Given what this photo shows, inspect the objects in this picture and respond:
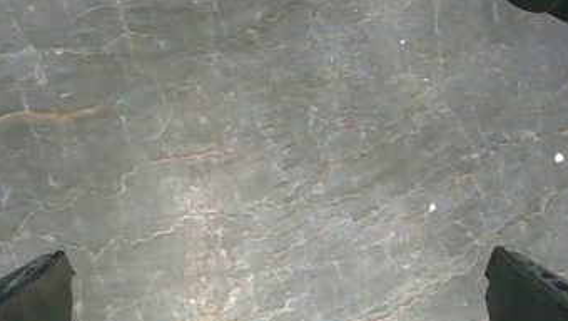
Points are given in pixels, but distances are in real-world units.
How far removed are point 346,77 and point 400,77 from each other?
34mm

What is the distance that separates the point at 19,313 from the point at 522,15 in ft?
1.25

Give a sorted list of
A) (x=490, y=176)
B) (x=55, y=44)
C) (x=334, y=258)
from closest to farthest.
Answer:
1. (x=55, y=44)
2. (x=334, y=258)
3. (x=490, y=176)

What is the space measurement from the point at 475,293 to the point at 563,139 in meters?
0.11

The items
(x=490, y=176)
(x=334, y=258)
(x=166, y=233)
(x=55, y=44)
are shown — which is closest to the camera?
(x=55, y=44)

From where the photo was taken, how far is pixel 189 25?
0.35m

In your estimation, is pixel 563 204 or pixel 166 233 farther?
pixel 563 204

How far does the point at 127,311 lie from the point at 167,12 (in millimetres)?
146

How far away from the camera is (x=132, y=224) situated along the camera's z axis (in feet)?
1.15

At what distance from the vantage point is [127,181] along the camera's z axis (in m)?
0.35

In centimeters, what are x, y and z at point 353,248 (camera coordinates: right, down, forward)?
(3.8, 4.9, 40.2)

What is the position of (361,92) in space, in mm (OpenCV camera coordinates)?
(42, -36, 393)

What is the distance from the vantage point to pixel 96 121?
0.34 m

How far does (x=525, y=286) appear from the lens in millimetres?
124

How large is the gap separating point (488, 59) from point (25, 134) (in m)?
0.26

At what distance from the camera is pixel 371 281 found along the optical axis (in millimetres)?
409

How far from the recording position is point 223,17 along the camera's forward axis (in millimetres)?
358

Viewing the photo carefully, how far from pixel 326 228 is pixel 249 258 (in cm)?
4.6

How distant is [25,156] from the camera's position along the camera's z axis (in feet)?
1.08

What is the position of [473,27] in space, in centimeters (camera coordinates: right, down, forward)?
(10.9, -7.6, 41.7)

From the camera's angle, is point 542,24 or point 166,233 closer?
point 166,233

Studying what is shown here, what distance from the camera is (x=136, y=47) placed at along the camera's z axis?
34.2 centimetres
